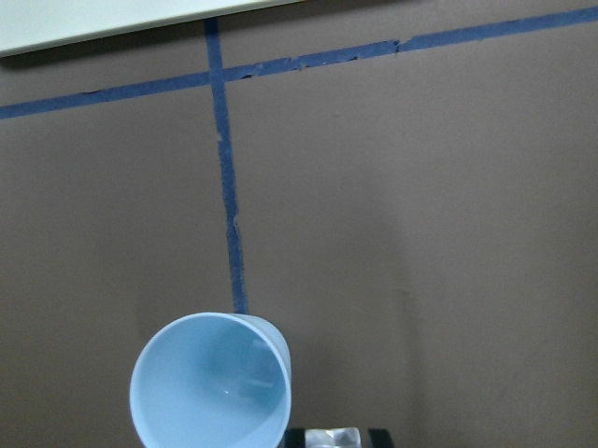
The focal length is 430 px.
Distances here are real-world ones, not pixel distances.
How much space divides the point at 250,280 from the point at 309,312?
1.75 inches

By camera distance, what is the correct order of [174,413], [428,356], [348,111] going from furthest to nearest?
1. [348,111]
2. [428,356]
3. [174,413]

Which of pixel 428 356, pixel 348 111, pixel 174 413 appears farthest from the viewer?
pixel 348 111

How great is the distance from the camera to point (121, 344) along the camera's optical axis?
0.966ft

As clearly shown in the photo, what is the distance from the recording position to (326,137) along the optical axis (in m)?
0.293

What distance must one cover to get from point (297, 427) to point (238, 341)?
0.067 m

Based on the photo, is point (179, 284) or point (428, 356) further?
point (179, 284)

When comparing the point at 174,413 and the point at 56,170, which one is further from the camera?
the point at 56,170

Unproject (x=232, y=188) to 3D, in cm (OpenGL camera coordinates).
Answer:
(-4.7, 2.4, -29.7)

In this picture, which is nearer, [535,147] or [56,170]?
[535,147]

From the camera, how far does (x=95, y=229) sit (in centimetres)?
30.4

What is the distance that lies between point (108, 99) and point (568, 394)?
0.362m

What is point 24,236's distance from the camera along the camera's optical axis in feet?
1.016

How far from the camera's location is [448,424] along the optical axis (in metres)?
0.267

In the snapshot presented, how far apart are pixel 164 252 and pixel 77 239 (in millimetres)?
66

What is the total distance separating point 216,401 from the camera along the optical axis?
10.43 inches

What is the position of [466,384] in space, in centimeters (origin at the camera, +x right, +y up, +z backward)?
(10.3, -10.0, -26.8)

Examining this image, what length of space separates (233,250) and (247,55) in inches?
5.42

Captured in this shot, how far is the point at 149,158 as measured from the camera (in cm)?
30.5

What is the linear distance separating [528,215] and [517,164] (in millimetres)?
33

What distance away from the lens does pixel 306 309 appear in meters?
0.283

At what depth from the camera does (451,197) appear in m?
0.280

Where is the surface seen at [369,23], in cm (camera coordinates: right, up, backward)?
(4.8, 13.7, -29.7)
